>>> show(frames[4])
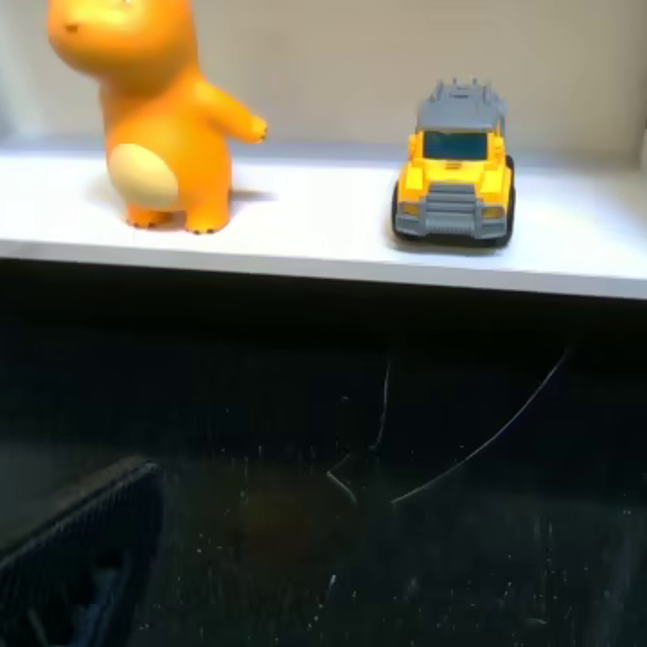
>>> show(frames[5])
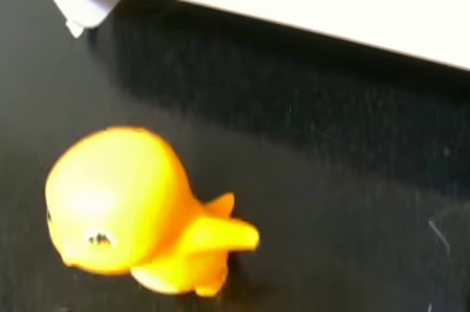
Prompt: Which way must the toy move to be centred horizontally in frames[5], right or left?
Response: right

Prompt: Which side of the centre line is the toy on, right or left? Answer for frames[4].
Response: right

